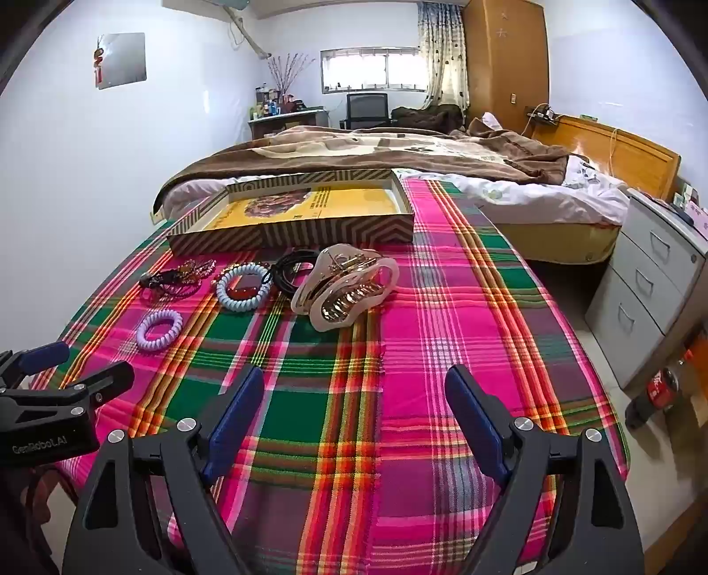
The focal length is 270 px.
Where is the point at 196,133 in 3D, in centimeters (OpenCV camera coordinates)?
(-117.5, -123.5, 153.1)

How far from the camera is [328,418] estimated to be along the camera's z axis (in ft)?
0.49

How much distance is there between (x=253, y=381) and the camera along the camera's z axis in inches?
3.91

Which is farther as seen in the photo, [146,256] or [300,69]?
[300,69]

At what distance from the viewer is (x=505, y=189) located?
0.70 meters

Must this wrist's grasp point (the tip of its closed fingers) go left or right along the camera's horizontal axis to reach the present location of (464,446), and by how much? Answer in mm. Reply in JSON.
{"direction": "right", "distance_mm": 62}

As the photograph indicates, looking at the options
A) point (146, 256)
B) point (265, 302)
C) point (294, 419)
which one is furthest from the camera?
point (146, 256)

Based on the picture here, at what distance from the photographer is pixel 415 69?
2.10m

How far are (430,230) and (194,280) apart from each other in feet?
0.96

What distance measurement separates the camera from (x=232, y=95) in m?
1.84

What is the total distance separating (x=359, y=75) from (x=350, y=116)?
553mm

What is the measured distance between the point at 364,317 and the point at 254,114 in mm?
2913

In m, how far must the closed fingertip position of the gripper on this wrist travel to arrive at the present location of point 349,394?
0.04

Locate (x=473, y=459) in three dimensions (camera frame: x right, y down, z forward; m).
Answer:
(0.067, 0.089, 0.119)

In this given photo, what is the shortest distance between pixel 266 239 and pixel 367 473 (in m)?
0.27

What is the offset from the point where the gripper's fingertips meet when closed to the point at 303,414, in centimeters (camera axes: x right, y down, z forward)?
(-3.0, 3.4, 2.2)

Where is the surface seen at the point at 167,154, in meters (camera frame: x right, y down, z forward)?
(-1.220, -0.947, 1.313)

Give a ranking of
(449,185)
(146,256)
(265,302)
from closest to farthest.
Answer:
1. (265,302)
2. (146,256)
3. (449,185)

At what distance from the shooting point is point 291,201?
0.43 meters

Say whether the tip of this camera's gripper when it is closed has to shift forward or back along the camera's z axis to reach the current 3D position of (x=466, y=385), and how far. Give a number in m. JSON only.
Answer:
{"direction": "back", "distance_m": 0.036}

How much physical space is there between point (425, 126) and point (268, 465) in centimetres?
264.4

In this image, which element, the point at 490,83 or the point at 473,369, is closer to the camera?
the point at 473,369

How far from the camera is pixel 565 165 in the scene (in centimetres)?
87.0

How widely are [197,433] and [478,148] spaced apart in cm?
175.2

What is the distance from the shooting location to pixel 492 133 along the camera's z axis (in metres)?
1.51

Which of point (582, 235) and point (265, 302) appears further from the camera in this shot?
point (582, 235)

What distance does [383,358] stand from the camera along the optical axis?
0.18m
